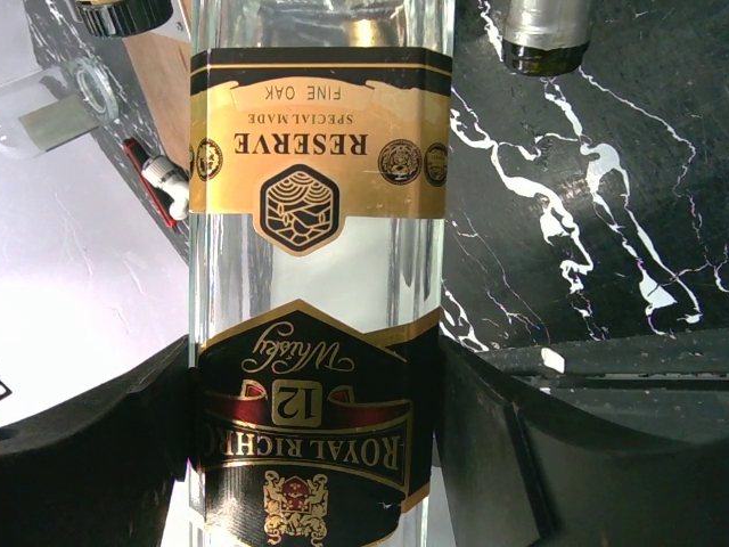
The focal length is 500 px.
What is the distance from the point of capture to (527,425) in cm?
7.9

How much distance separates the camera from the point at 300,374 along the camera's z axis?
0.371 ft

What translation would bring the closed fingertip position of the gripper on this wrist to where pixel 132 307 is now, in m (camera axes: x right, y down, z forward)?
(-0.412, 0.041, 0.724)

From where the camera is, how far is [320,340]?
11.3 centimetres

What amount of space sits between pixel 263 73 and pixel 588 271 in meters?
0.238

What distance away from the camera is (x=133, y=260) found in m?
0.886

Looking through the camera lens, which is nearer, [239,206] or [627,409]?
[239,206]

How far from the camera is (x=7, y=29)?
28.85 inches

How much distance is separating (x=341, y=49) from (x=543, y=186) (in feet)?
0.647

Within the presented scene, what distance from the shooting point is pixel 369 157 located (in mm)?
110

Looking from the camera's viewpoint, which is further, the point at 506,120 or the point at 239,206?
the point at 506,120

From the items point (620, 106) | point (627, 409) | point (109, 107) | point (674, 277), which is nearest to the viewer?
point (620, 106)

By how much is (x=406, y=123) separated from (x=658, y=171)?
17.2 cm

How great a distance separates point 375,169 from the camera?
0.110 m

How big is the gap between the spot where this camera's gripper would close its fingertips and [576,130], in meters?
0.175

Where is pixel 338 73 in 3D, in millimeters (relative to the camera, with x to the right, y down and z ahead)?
(-6, -43, 107)

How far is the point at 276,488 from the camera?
117 mm

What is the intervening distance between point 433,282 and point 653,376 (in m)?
0.257

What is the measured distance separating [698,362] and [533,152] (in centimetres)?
15.1

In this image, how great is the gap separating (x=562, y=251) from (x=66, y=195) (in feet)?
2.848

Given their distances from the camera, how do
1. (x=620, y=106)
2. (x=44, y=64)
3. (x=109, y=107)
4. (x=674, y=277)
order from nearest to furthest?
(x=620, y=106), (x=674, y=277), (x=109, y=107), (x=44, y=64)

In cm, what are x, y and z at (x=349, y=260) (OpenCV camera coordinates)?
(-0.4, -0.3, 11.2)

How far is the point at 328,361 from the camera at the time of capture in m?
0.113

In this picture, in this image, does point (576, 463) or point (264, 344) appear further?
point (264, 344)

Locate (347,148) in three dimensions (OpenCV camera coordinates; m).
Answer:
(-0.004, -0.027, 0.109)

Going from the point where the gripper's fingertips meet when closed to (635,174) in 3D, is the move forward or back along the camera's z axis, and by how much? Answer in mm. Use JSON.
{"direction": "forward", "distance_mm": 90}

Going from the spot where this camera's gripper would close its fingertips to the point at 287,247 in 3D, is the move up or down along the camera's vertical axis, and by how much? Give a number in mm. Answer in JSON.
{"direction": "up", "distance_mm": 26}
